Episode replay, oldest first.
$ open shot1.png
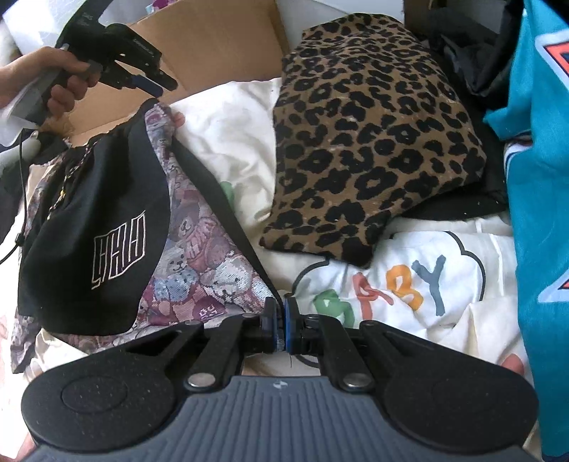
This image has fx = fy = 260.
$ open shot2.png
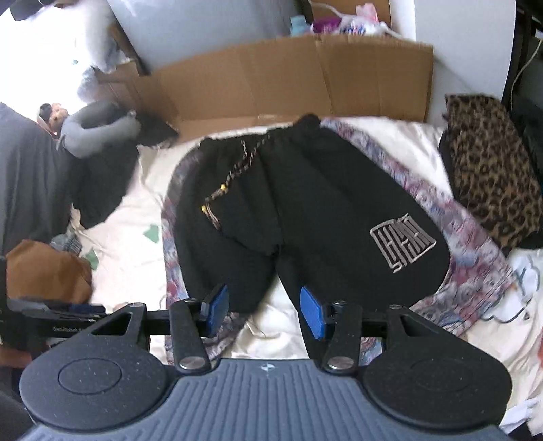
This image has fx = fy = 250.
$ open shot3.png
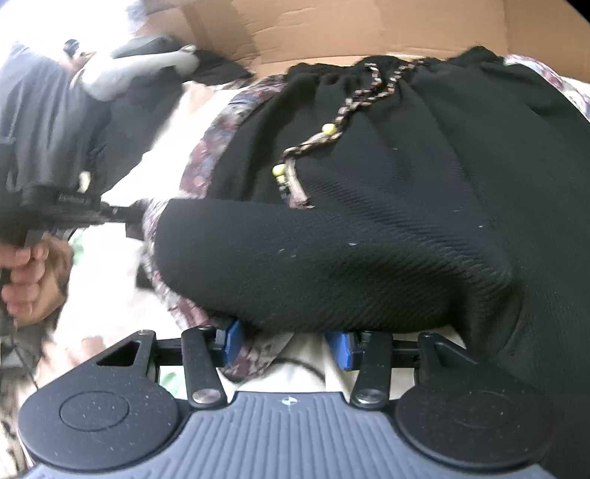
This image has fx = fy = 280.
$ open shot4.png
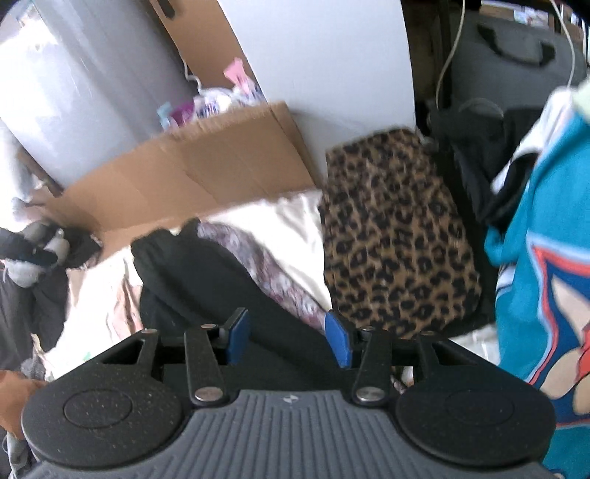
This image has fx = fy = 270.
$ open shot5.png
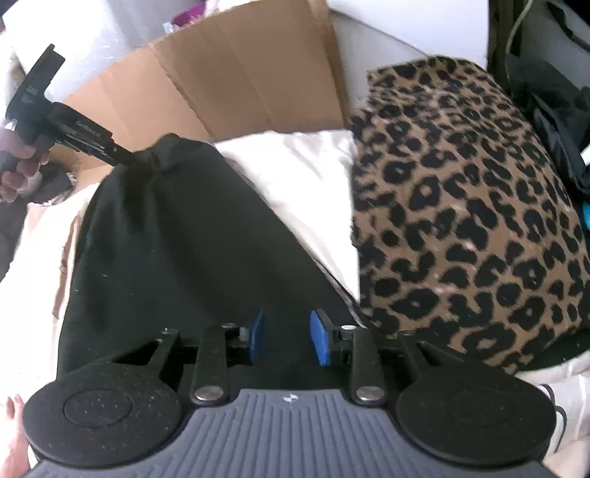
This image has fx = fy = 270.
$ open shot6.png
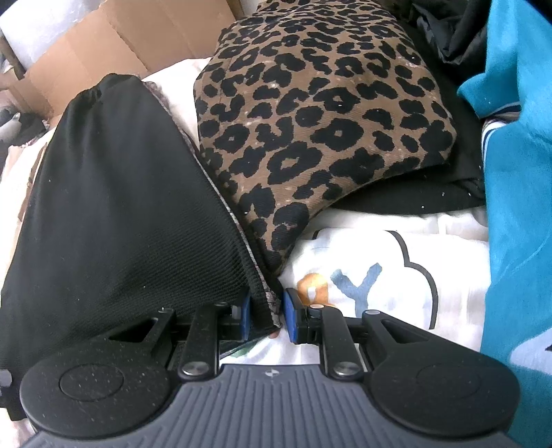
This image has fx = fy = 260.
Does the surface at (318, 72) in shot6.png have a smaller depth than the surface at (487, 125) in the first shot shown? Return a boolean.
True
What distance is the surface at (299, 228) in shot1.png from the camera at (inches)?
8.6 inches.
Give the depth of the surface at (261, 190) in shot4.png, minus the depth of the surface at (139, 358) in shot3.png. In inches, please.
19.1 inches.
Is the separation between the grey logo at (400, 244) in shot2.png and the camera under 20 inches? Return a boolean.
True
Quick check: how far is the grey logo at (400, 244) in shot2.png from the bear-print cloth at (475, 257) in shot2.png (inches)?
4.7 inches.
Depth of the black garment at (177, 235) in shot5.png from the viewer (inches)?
10.6 inches.
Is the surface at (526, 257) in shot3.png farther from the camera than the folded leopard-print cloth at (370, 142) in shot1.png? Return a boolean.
False
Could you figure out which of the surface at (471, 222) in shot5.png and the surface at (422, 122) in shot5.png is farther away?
The surface at (422, 122) in shot5.png.
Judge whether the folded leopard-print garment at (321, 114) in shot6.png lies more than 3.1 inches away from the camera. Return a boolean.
True
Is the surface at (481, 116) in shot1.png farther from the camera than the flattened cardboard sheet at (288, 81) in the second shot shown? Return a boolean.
False
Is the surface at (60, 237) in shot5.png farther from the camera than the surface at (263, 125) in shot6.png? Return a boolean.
True
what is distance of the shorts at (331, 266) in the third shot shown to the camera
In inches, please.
3.9 inches.
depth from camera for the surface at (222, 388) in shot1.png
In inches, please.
2.2 inches.
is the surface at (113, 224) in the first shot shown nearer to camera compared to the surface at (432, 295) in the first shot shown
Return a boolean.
False
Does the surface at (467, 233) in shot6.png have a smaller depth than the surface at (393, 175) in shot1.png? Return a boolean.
True
